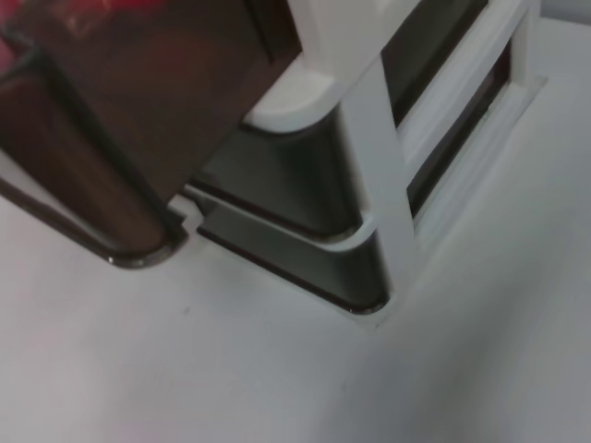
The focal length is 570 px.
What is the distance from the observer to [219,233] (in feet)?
1.270

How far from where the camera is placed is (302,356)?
14.00 inches

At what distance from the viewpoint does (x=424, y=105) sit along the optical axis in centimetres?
29.1

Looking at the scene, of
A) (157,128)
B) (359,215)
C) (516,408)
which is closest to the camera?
(157,128)

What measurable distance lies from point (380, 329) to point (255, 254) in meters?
0.094

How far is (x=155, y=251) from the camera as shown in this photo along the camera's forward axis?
0.174 metres

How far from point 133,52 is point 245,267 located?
0.843 ft

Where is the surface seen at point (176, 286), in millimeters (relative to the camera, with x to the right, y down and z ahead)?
(-74, 50, 408)

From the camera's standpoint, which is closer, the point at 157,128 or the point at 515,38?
the point at 157,128

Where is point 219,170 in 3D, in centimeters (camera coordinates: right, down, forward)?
(-3.0, -2.3, 27.9)

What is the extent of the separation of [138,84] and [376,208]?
0.140m

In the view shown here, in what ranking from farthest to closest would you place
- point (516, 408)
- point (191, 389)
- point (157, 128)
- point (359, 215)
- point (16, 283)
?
1. point (16, 283)
2. point (191, 389)
3. point (516, 408)
4. point (359, 215)
5. point (157, 128)

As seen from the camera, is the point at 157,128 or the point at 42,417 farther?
the point at 42,417

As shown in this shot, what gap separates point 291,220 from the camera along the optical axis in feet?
0.901

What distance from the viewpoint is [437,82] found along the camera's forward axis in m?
0.297

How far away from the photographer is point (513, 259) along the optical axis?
0.353 m

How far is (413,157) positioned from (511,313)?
0.417 ft

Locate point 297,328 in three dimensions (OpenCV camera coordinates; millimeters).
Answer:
(11, 71, 365)

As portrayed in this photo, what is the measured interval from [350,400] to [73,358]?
194 mm

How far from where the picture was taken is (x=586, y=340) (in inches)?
12.67

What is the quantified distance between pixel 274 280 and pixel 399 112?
0.152 metres

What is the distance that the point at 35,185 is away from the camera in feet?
0.488

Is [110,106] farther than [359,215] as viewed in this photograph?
No
